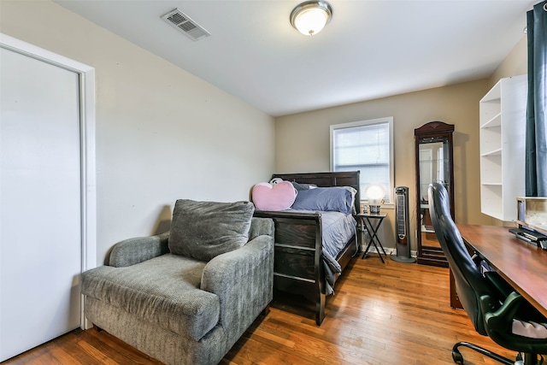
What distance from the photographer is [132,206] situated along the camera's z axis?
2.01 meters

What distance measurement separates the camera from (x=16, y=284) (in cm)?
145

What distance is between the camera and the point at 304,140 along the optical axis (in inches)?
161

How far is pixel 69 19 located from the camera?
1.65 m

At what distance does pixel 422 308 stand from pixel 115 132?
309 centimetres

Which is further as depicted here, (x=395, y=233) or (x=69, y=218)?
(x=395, y=233)

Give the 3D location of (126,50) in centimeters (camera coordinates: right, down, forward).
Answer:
(-132, -120, 200)

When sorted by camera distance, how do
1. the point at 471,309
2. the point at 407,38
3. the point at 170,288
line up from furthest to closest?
the point at 407,38
the point at 170,288
the point at 471,309

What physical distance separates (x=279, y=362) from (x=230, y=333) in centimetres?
36

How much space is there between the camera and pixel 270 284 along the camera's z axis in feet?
6.18

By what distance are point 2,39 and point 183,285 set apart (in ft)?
6.15

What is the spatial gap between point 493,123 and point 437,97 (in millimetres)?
1099

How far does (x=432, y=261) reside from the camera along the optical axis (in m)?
2.93

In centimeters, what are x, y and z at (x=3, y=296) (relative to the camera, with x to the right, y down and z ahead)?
(-171, 72, 140)

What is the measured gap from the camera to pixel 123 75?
1.97 meters

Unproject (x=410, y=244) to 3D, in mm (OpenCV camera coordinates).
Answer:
(2014, 916, 3246)

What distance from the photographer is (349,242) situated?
9.17 feet

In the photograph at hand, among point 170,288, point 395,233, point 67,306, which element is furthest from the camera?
point 395,233

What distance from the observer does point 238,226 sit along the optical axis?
179cm

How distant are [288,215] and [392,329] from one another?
3.80ft

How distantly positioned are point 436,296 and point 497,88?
2020mm

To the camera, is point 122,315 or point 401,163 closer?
point 122,315

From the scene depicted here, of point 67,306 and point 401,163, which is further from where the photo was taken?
point 401,163
